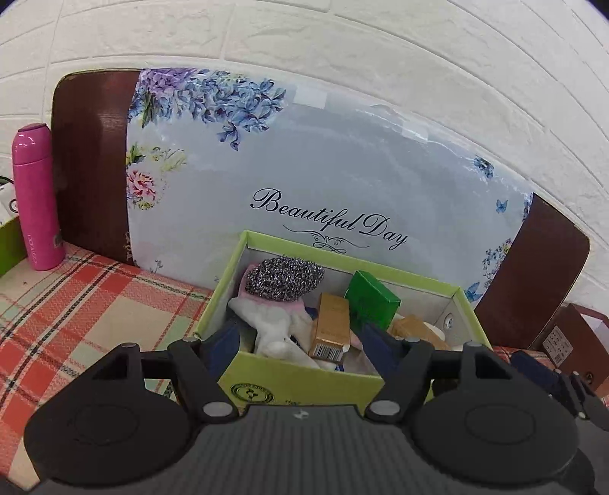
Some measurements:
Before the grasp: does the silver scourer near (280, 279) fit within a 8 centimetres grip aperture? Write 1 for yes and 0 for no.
1
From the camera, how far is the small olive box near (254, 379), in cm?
approx. 19.2 centimetres
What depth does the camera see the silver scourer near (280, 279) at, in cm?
approx. 27.8 centimetres
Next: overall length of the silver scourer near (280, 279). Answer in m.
approx. 0.071 metres
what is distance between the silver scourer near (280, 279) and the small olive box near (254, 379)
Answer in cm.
approx. 11.0 centimetres
